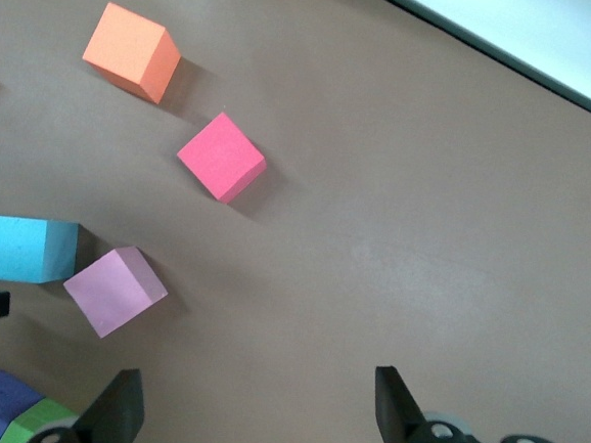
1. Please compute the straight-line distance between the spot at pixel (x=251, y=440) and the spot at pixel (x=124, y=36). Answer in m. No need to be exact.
0.43 m.
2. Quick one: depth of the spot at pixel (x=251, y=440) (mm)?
423 mm.
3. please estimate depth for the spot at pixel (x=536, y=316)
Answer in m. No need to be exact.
0.44 m.
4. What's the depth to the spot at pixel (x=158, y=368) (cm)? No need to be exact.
42 cm.
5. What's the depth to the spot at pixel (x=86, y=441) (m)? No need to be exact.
0.11 m.
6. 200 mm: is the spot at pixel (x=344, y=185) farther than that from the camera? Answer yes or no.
Yes.
